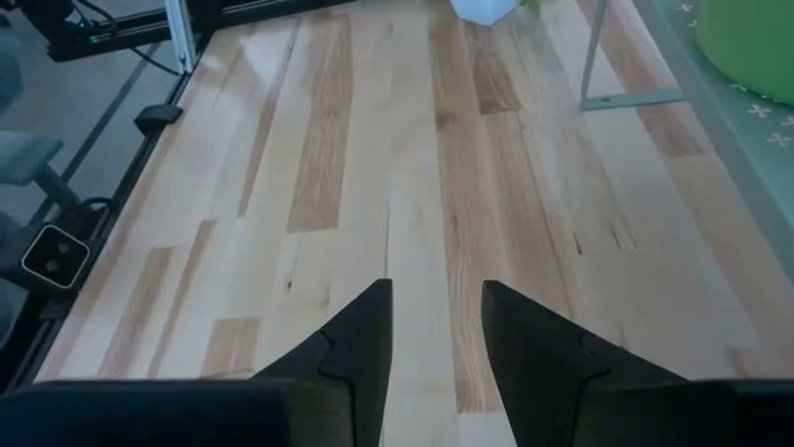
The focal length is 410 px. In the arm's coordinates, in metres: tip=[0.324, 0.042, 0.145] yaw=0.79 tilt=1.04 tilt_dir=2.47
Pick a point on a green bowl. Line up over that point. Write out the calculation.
Green bowl: pixel (746, 26)
Going straight down, the gripper lands at: (467, 429)
Error right in the picture: about 0.119 m
Error up in the picture: about 0.094 m
Picture right, in the arm's axes = (cos(yaw), sin(yaw)) = (cos(0.79), sin(0.79)) = (0.704, 0.710)
Picture up, in the arm's axes = (-sin(yaw), cos(yaw)) = (-0.710, 0.704)
Move = error right * picture right + error up * picture up = 0.119 * (0.704, 0.710) + 0.094 * (-0.710, 0.704) = (0.017, 0.151) m
New position = tip + move = (0.324, 0.042) + (0.017, 0.151) = (0.341, 0.193) m
Length of the move = sqrt(0.017^2 + 0.151^2) = 0.152 m
Lined up before the move (within 0.02 m)? 0.152 >= 0.02, so no
